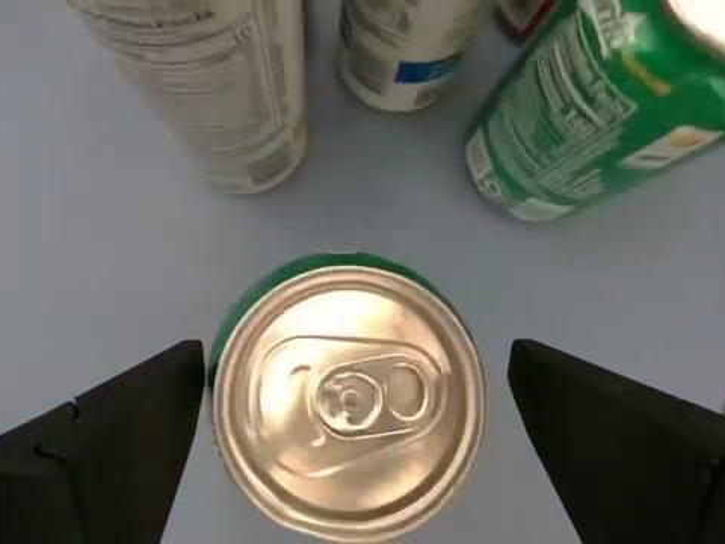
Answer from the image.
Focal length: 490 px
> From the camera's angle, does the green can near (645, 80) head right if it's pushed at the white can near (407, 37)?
no
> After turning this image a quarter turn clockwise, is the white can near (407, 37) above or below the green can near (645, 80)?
above
